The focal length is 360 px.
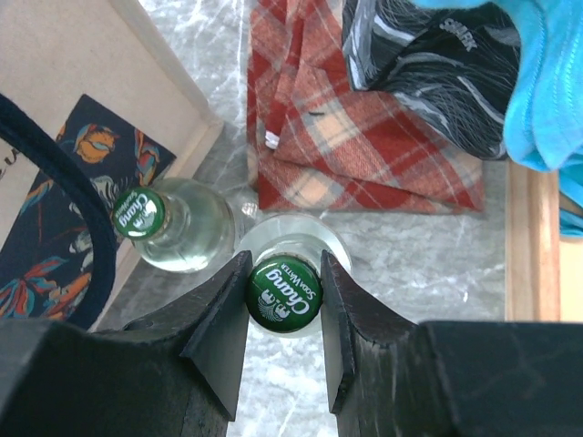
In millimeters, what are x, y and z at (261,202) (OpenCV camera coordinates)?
(-33, -12, 326)

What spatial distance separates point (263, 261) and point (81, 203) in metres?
0.107

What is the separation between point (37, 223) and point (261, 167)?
0.176 metres

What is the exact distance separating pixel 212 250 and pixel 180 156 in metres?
0.133

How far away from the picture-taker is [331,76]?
331 mm

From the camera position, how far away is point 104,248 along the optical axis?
201mm

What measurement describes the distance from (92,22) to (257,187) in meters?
0.180

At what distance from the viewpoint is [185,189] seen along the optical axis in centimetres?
22.0

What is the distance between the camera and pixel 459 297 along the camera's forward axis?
0.337m

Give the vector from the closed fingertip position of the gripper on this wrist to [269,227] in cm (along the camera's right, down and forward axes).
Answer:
(-0.8, -1.4, 1.2)

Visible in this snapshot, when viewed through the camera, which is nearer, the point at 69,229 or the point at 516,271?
the point at 69,229

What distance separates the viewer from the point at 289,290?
0.331 ft

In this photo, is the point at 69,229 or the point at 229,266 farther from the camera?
the point at 69,229

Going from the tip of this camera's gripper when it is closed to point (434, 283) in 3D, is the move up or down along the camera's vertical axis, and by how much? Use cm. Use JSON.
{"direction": "down", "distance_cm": 4.5}

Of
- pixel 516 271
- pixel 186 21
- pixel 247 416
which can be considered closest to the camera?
pixel 247 416

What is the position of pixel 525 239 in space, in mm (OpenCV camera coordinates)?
(199, 21, 311)

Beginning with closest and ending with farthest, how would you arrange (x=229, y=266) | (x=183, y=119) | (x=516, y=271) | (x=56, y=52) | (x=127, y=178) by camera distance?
(x=229, y=266), (x=56, y=52), (x=127, y=178), (x=183, y=119), (x=516, y=271)

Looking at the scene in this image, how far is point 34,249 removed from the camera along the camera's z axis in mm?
207

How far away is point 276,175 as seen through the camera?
0.326 m

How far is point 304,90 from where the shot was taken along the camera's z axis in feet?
1.065

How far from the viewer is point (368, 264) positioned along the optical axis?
0.341m

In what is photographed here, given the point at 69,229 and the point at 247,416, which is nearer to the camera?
the point at 247,416

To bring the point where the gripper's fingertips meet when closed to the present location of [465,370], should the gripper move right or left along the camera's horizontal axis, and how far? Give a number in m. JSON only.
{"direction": "right", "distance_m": 0.020}

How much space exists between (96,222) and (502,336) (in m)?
0.196

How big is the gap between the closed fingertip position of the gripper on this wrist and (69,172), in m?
0.101

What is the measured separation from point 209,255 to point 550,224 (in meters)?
0.272

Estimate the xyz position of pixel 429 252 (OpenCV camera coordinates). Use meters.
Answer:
(0.125, 0.035, 0.342)
